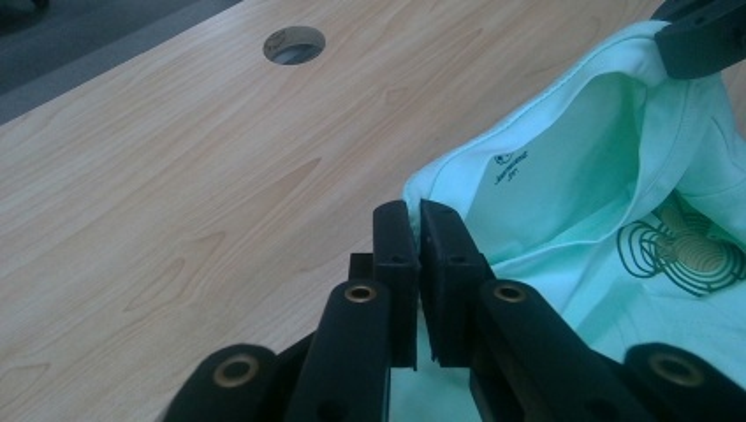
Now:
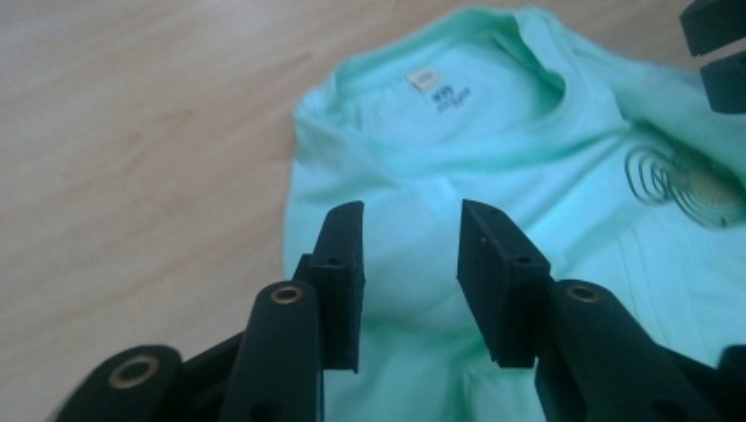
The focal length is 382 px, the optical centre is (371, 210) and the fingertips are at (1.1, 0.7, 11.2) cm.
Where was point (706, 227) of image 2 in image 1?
[694, 295]
